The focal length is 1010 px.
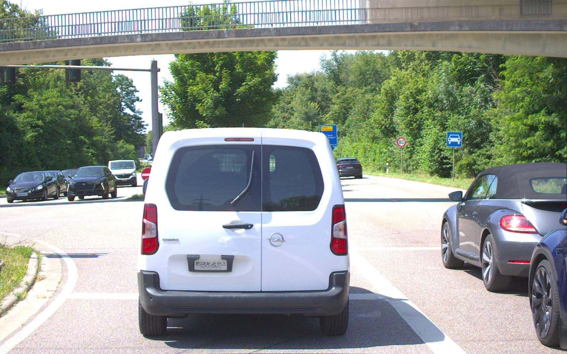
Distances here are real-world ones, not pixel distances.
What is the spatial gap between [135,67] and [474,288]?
31468 mm

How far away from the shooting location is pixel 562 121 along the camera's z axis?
149 feet

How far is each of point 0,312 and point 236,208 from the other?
3127 mm

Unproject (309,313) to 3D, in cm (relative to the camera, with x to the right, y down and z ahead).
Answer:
(22, 108, 787)

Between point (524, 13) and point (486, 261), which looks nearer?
point (486, 261)

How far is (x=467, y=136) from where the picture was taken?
5553 centimetres

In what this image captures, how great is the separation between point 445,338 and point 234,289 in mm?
2033

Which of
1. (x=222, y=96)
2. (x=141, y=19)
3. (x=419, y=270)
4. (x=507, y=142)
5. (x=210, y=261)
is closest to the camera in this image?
(x=210, y=261)

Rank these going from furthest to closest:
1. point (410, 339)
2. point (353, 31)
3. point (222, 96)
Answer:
point (222, 96) → point (353, 31) → point (410, 339)

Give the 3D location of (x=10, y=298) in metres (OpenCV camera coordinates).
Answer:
(-2.85, 1.30, 10.65)

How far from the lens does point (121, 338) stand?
28.3 ft

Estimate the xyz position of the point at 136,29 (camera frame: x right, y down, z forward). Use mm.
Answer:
(-5480, -5410, 38214)

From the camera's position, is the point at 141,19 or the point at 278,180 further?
the point at 141,19

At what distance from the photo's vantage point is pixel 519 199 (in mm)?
11609

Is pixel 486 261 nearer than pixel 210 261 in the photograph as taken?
No

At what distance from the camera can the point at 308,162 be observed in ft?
26.6

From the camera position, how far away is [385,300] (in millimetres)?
11090

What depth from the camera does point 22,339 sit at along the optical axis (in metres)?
8.58

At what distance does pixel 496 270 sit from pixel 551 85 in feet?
113

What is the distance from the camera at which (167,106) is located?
41.8 metres

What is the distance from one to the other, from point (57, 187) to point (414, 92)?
102ft

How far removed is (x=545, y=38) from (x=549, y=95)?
1201 cm

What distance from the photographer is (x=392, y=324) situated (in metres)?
9.53
